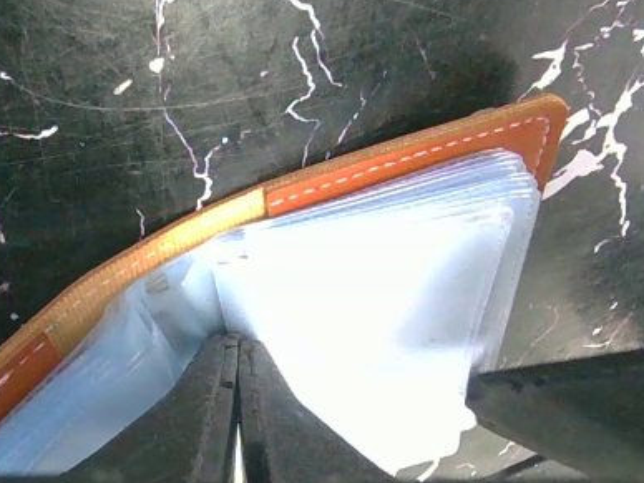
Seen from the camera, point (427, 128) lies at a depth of 13.3 centimetres.
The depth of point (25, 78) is 8.8 centimetres.
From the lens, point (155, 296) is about 12.1 centimetres away.
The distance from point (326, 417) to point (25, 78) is 11.1 centimetres.
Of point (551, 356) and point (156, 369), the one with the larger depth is point (551, 356).
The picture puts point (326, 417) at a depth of 17.1 centimetres.
